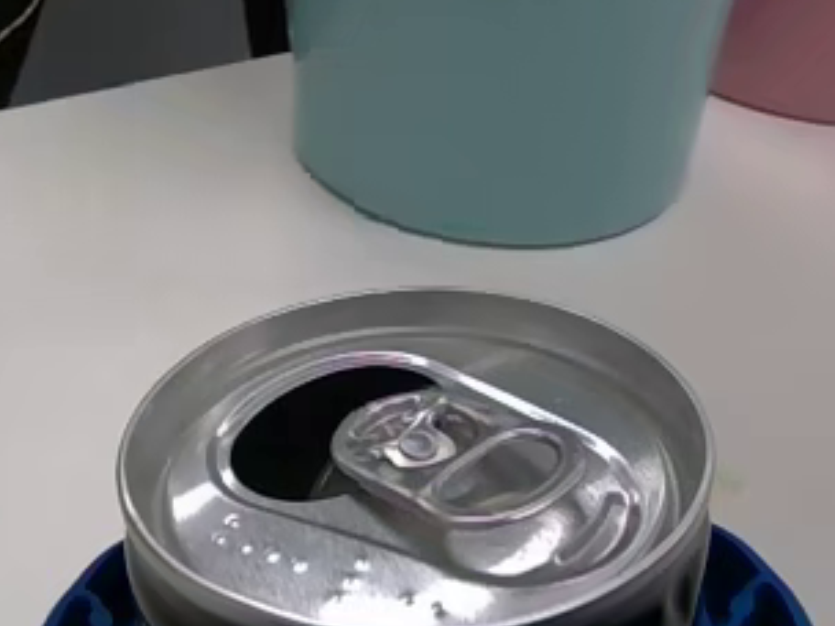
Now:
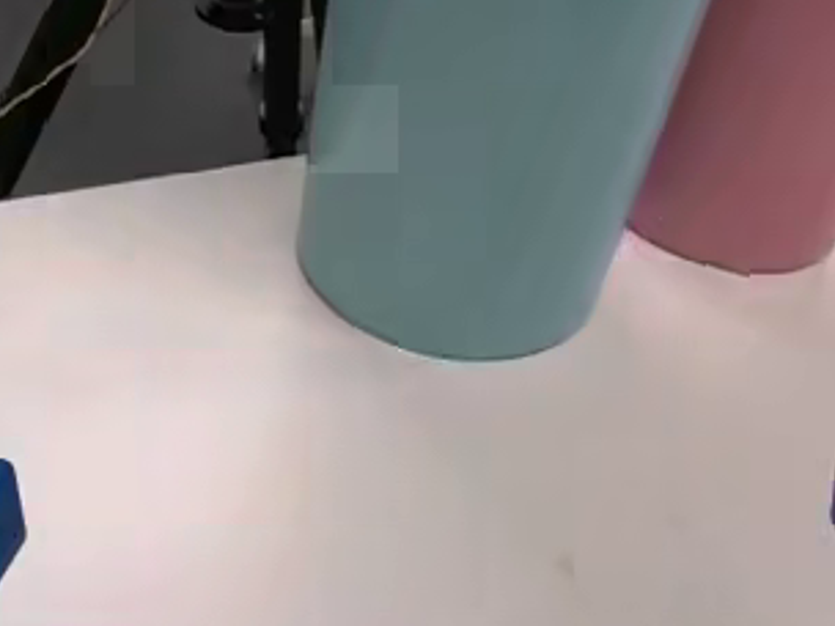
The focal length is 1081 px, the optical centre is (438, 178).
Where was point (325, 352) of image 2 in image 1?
[348, 256]
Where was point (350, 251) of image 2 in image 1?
[364, 117]
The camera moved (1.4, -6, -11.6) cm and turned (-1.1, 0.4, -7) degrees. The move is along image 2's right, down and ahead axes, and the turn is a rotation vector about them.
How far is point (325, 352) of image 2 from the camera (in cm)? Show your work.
Same point in image 1: (348, 256)
Lens distortion: small
Without the rotation = (348, 256) rotated by (1.1, -0.4, 7) degrees = (333, 223)
Shift in y = 223 − 352 = -129 px
Pixels from centre = 223 − 178 = 45 px
Depth = (focal length × move down − pixels from centre × move ahead) / shift = (1081 × (-6) − 45 × (-11.6)) / (-129) = (-6486 − (-522)) / (-129) = -5964 / (-129) = 46.2 cm
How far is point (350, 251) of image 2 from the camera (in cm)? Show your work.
Same point in image 1: (364, 117)
Lens distortion: small
Without the rotation = (364, 117) rotated by (1.1, -0.4, 7) degrees = (366, 87)
Shift in y = 87 − 251 = -164 px
Pixels from centre = 87 − 178 = -91 px
Depth = (focal length × move down − pixels from centre × move ahead) / shift = (1081 × (-6) − (-91) × (-11.6)) / (-164) = (-6486 − 1055.6) / (-164) = -7541.6 / (-164) = 46.0 cm
